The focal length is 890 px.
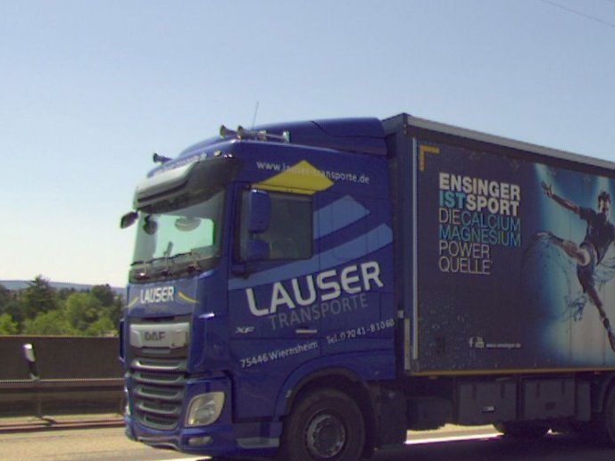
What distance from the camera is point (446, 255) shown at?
1026 centimetres

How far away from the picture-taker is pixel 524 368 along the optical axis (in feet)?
35.3

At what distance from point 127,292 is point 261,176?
2.39m

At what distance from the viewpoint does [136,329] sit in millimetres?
10187

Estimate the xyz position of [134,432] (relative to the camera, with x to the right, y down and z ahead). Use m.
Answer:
(-1.89, 2.17, 10.09)

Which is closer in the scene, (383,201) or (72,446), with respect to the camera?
(383,201)

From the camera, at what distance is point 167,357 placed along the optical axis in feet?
31.0

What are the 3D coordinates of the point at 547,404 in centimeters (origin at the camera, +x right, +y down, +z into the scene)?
(309, 215, 1102)

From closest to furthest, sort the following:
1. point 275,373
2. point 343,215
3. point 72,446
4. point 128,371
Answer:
1. point 275,373
2. point 343,215
3. point 128,371
4. point 72,446

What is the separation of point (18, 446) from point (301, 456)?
5.13 meters

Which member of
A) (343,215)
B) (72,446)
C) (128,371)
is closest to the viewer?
(343,215)

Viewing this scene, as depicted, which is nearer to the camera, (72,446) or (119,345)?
(119,345)

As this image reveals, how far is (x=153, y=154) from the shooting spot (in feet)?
35.4

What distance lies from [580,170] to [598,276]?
4.57 feet

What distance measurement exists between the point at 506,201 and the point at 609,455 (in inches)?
136

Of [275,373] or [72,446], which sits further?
[72,446]

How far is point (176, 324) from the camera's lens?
9.20 meters

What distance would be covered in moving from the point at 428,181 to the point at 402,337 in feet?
5.76

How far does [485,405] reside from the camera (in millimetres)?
10361

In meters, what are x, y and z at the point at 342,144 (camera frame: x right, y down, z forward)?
(0.40, -0.90, 9.90)

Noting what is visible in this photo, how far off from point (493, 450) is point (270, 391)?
3.97 metres

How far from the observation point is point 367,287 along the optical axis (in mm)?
9687

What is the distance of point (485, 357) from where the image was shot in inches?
412
